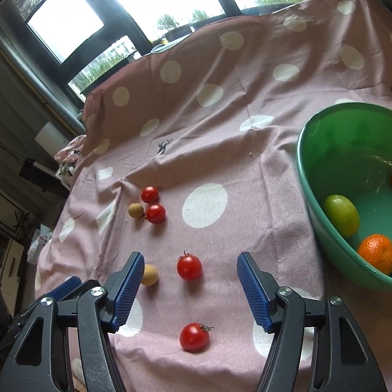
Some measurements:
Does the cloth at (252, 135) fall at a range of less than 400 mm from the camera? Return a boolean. True
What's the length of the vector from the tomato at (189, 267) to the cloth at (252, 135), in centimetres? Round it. It comes to 19 cm.
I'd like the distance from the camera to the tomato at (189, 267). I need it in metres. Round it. 0.18 m, roughly.
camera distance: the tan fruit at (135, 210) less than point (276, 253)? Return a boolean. False
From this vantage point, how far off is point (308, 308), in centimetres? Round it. About 6 cm from the camera.
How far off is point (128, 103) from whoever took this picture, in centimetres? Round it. Somewhere near 52 cm.
